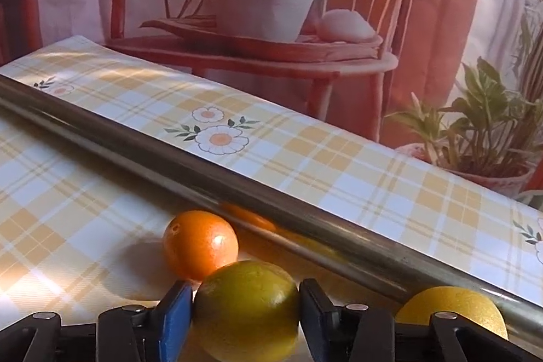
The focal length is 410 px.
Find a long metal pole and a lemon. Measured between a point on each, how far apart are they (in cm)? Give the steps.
Long metal pole: pixel (396, 271), depth ≈ 18.7 cm
Lemon: pixel (247, 306), depth ≈ 12.8 cm
Difference across the image ≈ 7.2 cm
Depth difference = 18.7 - 12.8 = 5.9 cm
Distance = √(difference across the image² + depth difference²) = √(7.2² + 5.9²) = 9.3 cm
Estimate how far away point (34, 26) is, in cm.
49.5
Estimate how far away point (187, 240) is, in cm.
19.3
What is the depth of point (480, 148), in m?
0.666
